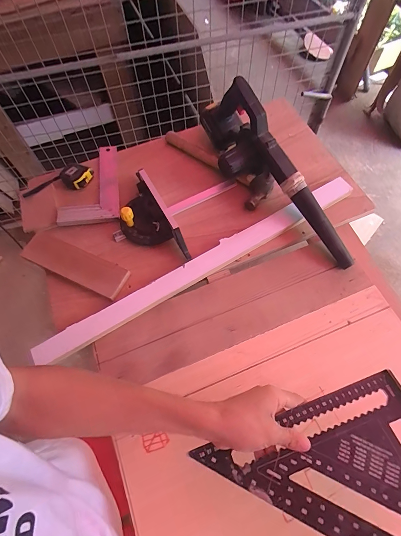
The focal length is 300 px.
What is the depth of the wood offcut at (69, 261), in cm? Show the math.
Edges: (29, 241), (123, 286)
True span ≈ 22.5 cm
Span in pixels = √((123 - 29)² + (286 - 241)²) = 104 px
Distance = focal length × true span / span in pixels = 300 × 22.5 / 104 = 64.9 cm
